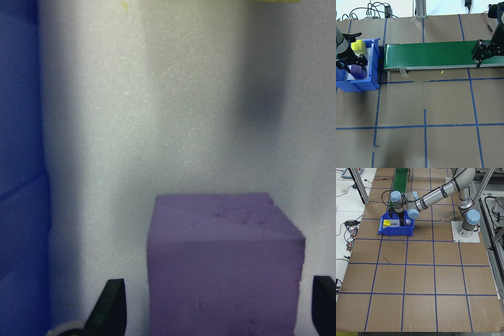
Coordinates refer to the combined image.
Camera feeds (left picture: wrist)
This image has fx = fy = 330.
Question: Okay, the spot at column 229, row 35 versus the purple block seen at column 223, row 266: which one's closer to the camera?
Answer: The purple block seen at column 223, row 266.

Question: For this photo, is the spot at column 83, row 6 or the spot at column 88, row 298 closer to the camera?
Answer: The spot at column 83, row 6.

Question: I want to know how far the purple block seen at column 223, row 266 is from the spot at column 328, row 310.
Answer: 4.7 centimetres.

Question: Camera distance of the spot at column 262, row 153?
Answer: 16.8 centimetres.

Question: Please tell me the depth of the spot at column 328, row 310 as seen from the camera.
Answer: 12.7 centimetres.

